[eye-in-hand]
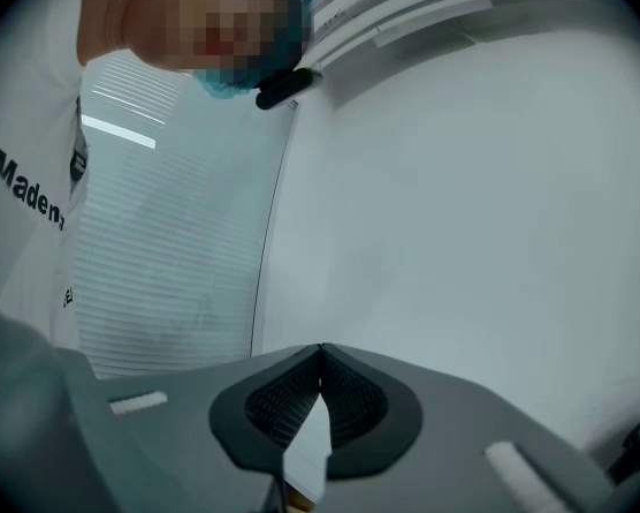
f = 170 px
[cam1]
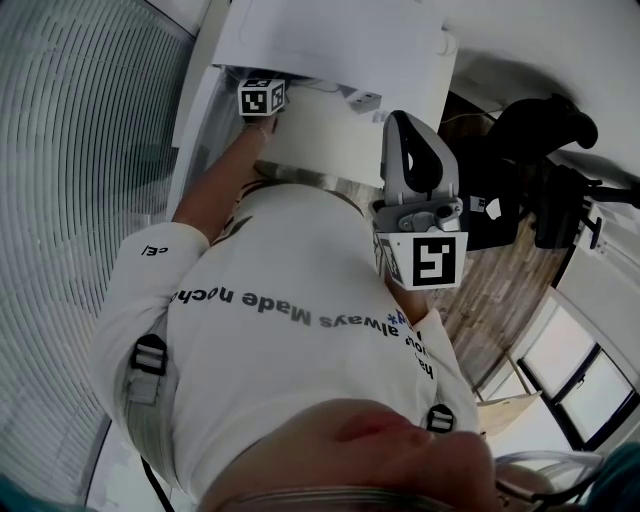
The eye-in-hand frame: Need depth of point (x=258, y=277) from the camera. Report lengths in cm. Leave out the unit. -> 66.5
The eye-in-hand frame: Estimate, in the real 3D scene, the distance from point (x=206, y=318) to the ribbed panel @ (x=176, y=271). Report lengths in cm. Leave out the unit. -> 18.8
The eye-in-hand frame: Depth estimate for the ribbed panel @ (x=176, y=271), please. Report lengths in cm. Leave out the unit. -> 48.1
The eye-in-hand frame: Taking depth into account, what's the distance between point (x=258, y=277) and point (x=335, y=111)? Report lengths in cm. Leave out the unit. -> 121.9
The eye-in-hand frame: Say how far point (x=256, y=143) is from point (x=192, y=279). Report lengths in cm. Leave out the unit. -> 64.0
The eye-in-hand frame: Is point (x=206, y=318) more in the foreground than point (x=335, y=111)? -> Yes.
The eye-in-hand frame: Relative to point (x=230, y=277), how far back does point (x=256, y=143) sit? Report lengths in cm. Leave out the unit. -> 10.9
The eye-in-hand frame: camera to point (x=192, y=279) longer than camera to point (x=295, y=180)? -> No.
